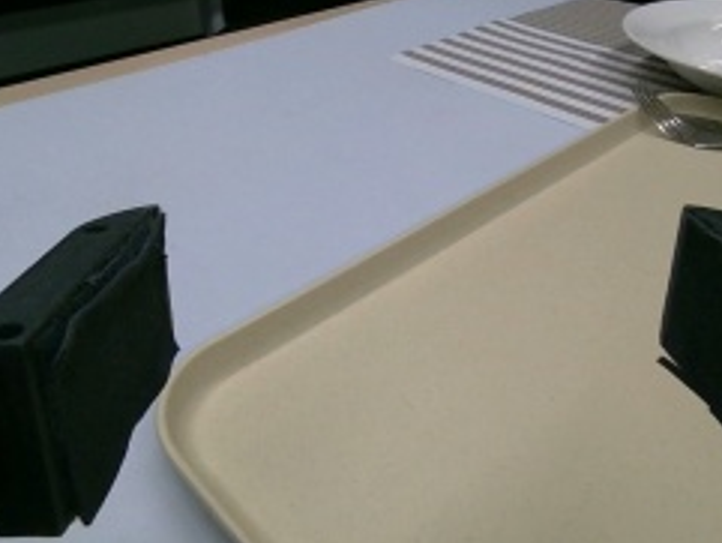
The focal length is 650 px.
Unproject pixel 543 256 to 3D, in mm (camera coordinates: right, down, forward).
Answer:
(79, -7, 279)

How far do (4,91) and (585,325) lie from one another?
414 millimetres

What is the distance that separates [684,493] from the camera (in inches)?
7.32

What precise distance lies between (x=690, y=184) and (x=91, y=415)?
330 mm

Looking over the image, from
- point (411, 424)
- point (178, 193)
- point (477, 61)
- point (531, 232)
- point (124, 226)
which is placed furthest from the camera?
point (477, 61)

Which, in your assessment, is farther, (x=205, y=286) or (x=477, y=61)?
(x=477, y=61)

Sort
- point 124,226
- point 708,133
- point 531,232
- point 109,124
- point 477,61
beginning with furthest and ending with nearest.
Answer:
point 477,61
point 109,124
point 708,133
point 531,232
point 124,226

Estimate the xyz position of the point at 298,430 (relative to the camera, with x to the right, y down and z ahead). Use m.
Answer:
(-0.020, 0.049, 0.205)

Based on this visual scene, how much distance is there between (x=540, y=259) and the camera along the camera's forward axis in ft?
0.910

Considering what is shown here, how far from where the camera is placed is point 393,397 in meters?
0.215

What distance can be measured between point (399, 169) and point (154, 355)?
0.882 feet

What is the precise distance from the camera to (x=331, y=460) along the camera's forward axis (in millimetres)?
196

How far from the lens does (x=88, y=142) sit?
38.0cm

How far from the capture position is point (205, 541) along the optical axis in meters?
0.179

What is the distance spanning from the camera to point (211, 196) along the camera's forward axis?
0.328 meters

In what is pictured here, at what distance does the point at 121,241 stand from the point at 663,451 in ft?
0.576

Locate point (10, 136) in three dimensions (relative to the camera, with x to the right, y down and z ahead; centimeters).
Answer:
(-21.1, -8.1, 38.8)

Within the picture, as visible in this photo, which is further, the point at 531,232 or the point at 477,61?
the point at 477,61

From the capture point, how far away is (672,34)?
1.541 feet

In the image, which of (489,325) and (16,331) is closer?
(16,331)

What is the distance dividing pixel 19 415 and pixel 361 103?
0.380 meters

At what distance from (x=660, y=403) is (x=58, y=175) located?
0.307 m

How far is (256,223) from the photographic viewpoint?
306 mm
